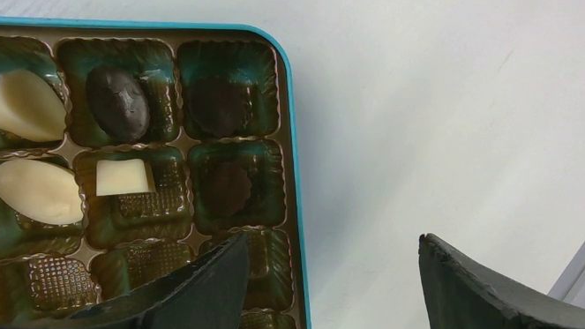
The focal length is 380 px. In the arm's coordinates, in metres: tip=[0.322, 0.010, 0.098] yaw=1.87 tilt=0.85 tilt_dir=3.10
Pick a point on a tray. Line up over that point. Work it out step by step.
Tray: at (46, 269)
Spot straight below the gripper: (310, 228)
Offset right in the picture ≈ -0.118 m
Offset up in the picture ≈ -0.021 m
Picture right, in the arm's axes = (cos(yaw), sin(yaw)) = (cos(1.87), sin(1.87)) = (-0.295, 0.956)
Picture up, in the arm's axes = (-sin(yaw), cos(yaw)) = (-0.956, -0.295)
Move = offset right × picture right + offset up × picture up = -0.118 × (-0.295, 0.956) + (-0.021) × (-0.956, -0.295) = (0.055, -0.107) m
Target = tip + move = (0.322, 0.010) + (0.055, -0.107) = (0.377, -0.097) m
Length of the move = √(0.055² + (-0.107)²) = 0.120 m
Lined up already (within 0.02 m)? 0.120 ≥ 0.02, so no
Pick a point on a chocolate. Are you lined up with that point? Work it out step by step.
Chocolate: at (116, 99)
Spot straight below the gripper: (310, 228)
Offset right in the picture ≈ -0.082 m
Offset up in the picture ≈ 0.058 m
Picture right, in the arm's axes = (cos(yaw), sin(yaw)) = (cos(1.87), sin(1.87)) = (-0.295, 0.956)
Picture up, in the arm's axes = (-sin(yaw), cos(yaw)) = (-0.956, -0.295)
Move = offset right × picture right + offset up × picture up = -0.082 × (-0.295, 0.956) + 0.058 × (-0.956, -0.295) = (-0.031, -0.096) m
Target = tip + move = (0.322, 0.010) + (-0.031, -0.096) = (0.291, -0.086) m
Length of the move = √((-0.031)² + (-0.096)²) = 0.101 m
Lined up (within 0.02 m)? 0.101 ≥ 0.02, so no
